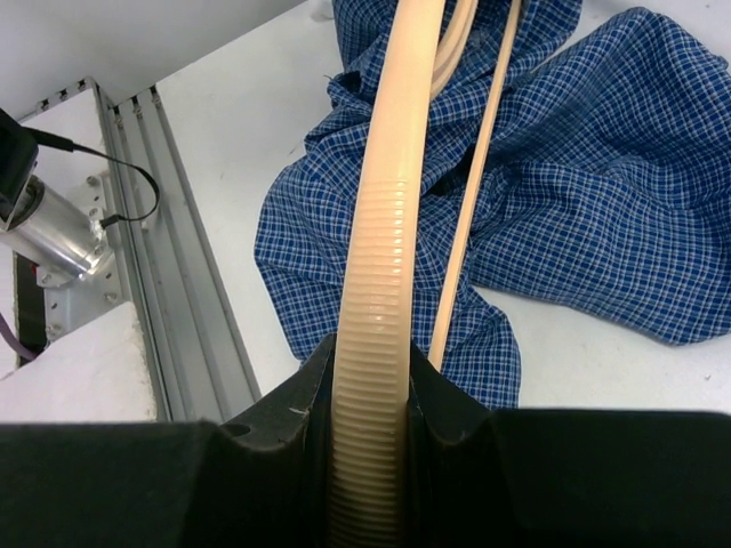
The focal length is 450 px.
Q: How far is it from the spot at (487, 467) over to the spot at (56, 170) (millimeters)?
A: 648 millimeters.
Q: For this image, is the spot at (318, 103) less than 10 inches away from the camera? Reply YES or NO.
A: NO.
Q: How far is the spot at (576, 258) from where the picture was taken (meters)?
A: 0.285 meters.
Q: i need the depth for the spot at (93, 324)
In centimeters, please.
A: 41.3 centimeters.
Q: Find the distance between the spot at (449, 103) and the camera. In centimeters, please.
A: 24.5 centimeters.
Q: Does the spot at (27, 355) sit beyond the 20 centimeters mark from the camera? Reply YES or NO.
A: YES.
